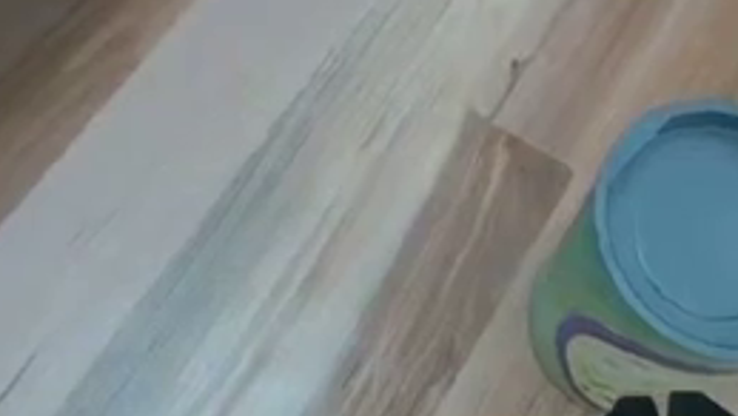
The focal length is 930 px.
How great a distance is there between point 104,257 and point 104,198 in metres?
0.018

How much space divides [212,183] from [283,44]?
5.3 centimetres

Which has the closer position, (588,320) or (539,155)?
(588,320)

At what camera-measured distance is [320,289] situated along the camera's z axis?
283 mm

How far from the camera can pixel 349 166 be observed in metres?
0.298

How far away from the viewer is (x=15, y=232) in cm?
28.7

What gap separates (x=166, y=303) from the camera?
281 millimetres

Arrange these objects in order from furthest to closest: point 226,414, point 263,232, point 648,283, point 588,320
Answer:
point 263,232 → point 226,414 → point 588,320 → point 648,283

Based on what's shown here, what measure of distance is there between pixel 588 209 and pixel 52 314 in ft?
0.504

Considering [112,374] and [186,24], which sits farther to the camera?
[186,24]

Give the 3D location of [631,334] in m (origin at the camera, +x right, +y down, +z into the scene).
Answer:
(0.061, 0.030, 0.209)

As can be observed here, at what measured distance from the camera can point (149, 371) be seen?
273mm

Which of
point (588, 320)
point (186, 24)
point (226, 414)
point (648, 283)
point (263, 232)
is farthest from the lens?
point (186, 24)

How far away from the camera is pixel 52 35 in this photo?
31.1cm

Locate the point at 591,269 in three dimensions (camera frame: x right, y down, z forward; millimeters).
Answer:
(53, 14, 215)

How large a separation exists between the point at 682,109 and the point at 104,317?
0.170 metres

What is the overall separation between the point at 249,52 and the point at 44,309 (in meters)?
0.099

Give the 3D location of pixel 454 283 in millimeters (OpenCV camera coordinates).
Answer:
(27, 23, 285)

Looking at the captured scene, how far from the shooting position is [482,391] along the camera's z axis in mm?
272

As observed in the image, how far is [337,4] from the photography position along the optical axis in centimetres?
32.0

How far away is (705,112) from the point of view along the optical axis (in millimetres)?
214

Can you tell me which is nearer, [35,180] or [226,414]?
[226,414]

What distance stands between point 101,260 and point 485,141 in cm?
12.0
